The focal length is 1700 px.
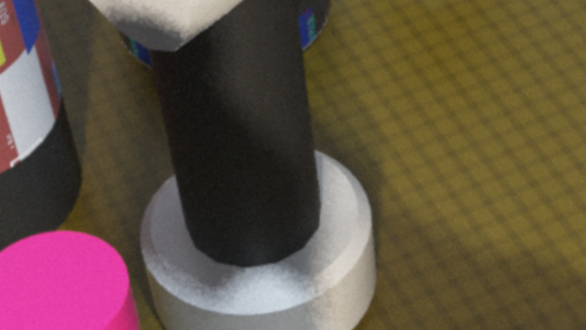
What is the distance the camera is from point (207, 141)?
1.615ft

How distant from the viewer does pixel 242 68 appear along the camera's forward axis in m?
0.47

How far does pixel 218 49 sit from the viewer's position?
1.527ft

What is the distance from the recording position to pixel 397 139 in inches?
24.11

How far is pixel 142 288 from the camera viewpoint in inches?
22.61

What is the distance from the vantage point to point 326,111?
0.63 m

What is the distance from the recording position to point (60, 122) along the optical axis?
1.913 feet

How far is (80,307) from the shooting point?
31.4 centimetres

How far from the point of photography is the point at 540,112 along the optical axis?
615 mm

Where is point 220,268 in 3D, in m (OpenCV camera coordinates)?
(-0.023, 0.032, 0.531)
